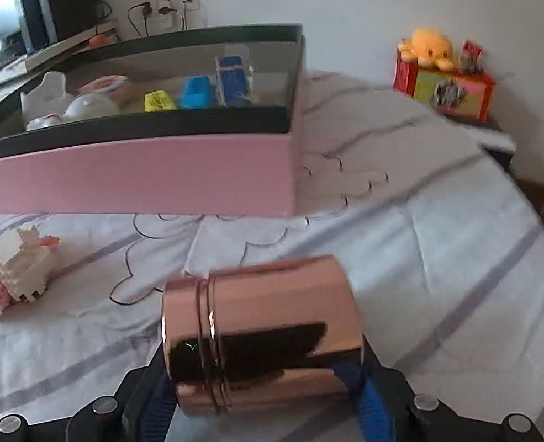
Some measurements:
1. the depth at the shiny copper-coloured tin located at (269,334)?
0.083 meters.
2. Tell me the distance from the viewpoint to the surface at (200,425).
0.093 meters.
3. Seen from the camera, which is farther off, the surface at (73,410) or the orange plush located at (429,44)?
The orange plush located at (429,44).
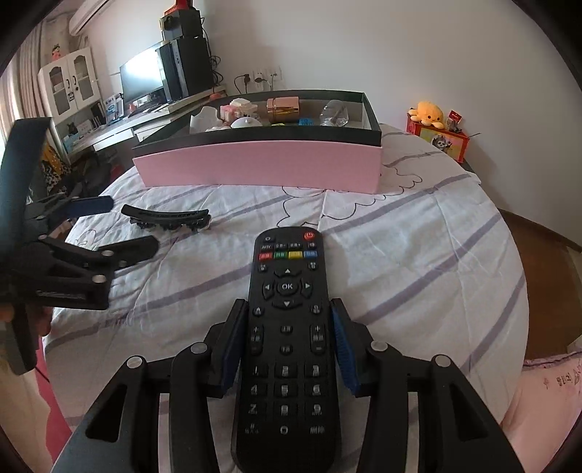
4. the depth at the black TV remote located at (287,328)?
0.100 meters.
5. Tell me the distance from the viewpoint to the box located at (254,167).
0.194 meters.
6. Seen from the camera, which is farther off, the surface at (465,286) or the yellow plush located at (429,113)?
The yellow plush located at (429,113).
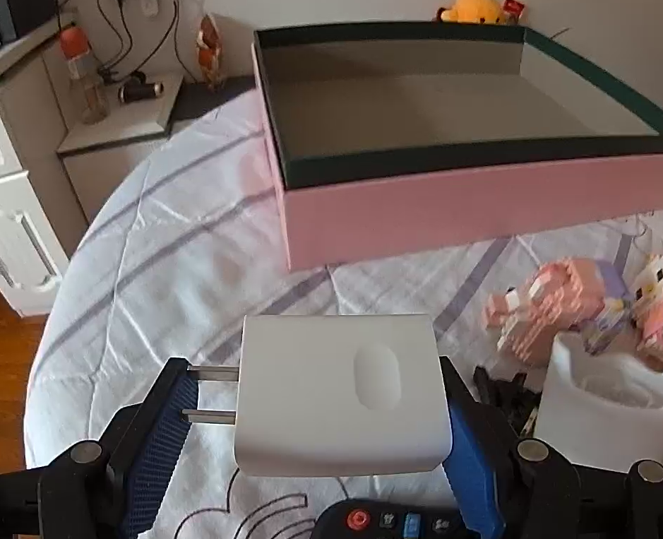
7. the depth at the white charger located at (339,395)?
0.094 meters.
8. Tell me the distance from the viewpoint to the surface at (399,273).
0.203 meters.
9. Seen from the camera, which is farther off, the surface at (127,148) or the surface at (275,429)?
The surface at (127,148).
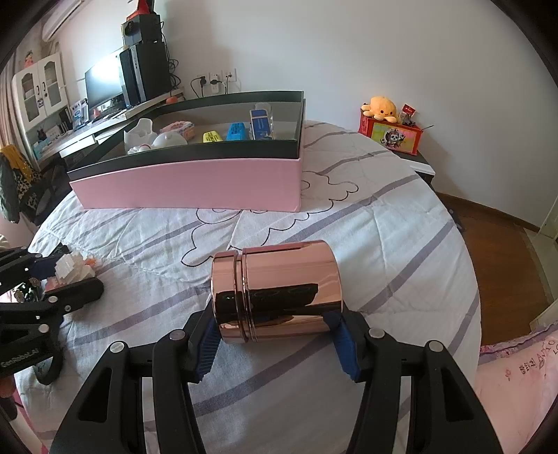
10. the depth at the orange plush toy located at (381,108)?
0.807 meters.
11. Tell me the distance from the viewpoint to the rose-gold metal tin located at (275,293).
0.083 meters.
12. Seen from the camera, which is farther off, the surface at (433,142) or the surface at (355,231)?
The surface at (433,142).
